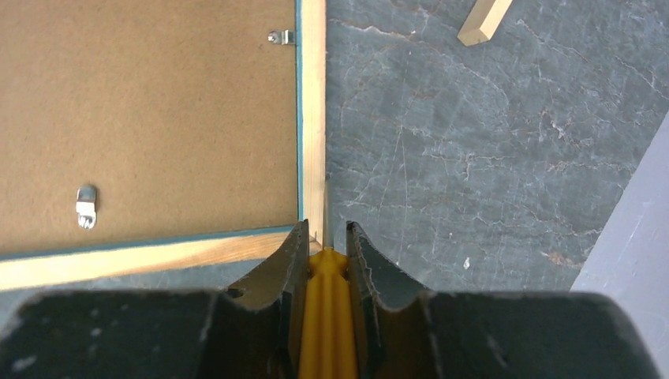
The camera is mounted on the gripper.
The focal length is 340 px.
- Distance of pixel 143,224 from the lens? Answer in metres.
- 0.189 metres
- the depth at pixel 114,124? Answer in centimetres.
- 17.6 centimetres
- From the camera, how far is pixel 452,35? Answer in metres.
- 0.250 metres
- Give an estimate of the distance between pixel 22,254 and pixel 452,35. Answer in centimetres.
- 29.6 centimetres
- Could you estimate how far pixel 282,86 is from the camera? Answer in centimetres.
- 20.4 centimetres
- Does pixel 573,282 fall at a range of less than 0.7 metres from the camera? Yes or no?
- Yes
